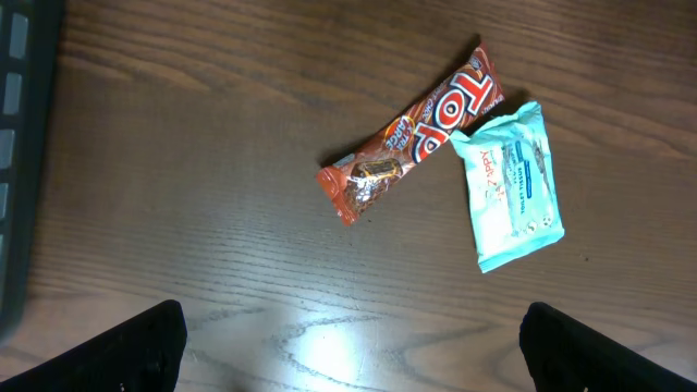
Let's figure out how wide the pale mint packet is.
2.7 inches
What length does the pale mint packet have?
4.8 inches
